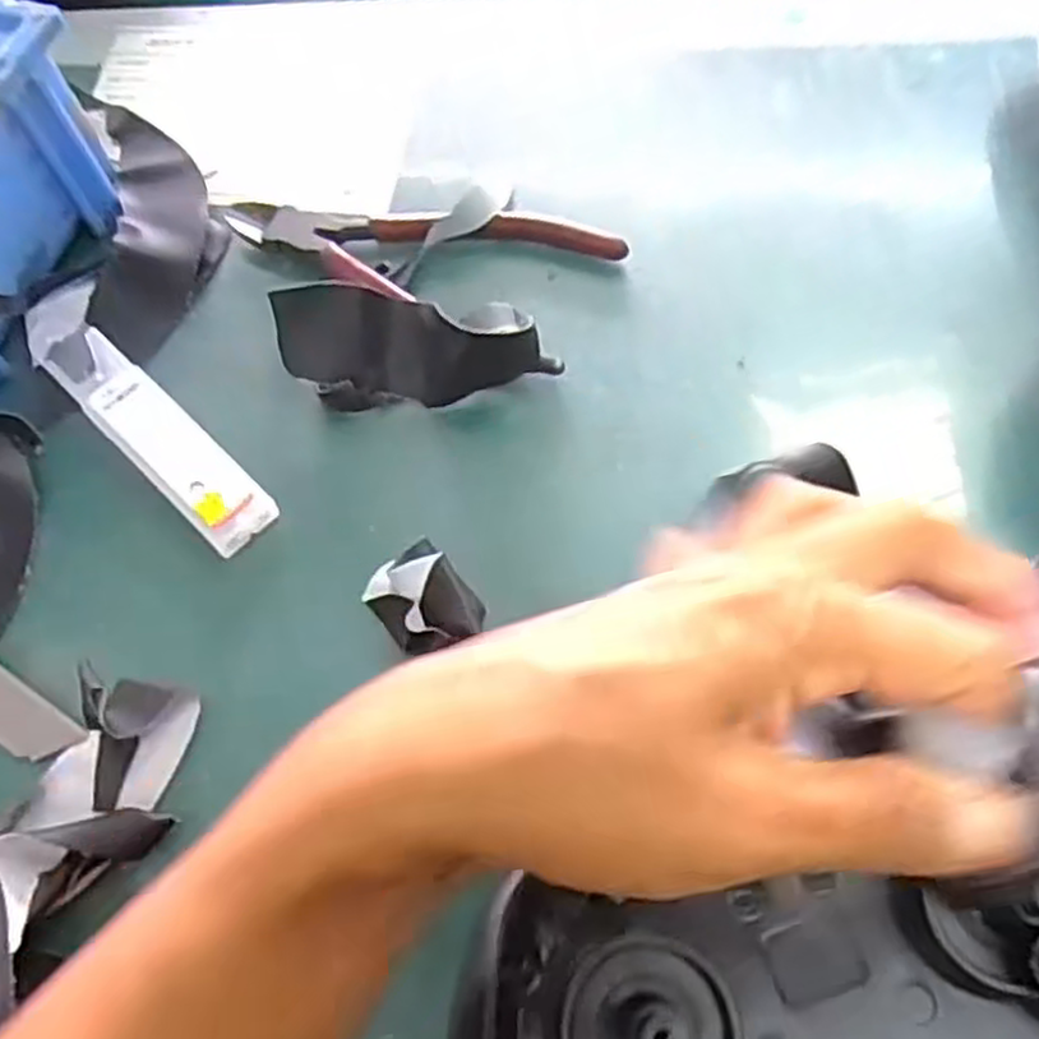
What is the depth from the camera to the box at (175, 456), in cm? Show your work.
Edge pixels: (63, 336), (254, 536)
True span across the line of sight ≈ 10.0 cm
Span in the image = √((254 - 63)² + (536 - 336)²) = 277 px
Focal length ≈ 920 px
Depth = focal length · true span / span in the image = 920 · 10.0 / 277 = 33.2 cm
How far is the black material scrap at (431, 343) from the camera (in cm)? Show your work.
Edge pixels: (282, 361), (561, 361)
True span across the line of sight ≈ 10.2 cm
Span in the image = 561 - 282 = 279 px
Depth = focal length · true span / span in the image = 920 · 10.2 / 279 = 33.6 cm
